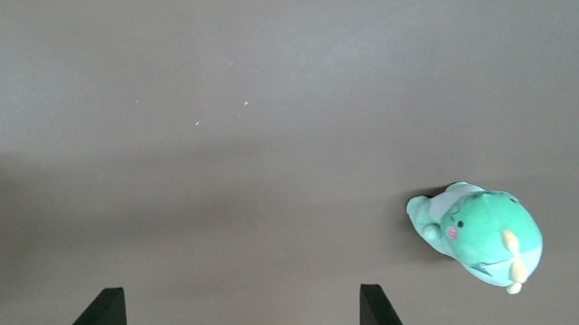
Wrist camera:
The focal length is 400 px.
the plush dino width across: 9.8 centimetres
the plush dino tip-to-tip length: 15.0 centimetres
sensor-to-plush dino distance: 45.6 centimetres
